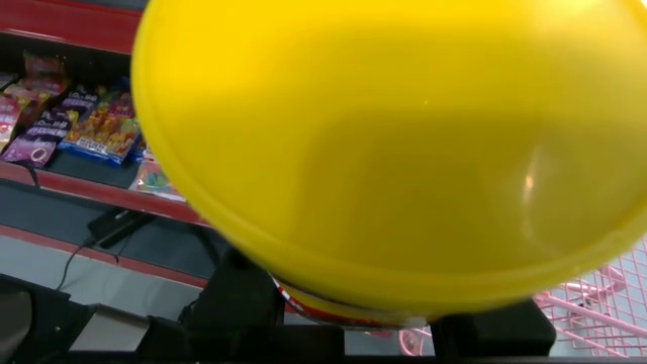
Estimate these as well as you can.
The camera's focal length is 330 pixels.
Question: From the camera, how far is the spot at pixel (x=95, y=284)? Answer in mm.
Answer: About 1074 millimeters from the camera.

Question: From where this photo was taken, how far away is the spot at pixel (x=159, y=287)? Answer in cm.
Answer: Roughly 106.5 centimeters.

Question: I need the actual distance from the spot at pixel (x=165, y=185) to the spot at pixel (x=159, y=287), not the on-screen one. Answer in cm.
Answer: Around 54.2 centimeters.

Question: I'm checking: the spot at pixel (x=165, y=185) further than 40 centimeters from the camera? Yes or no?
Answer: Yes.

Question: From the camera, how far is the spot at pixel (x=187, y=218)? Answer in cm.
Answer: About 69.9 centimeters from the camera.

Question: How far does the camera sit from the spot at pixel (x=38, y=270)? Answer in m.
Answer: The camera is 1.095 meters from the spot at pixel (x=38, y=270).

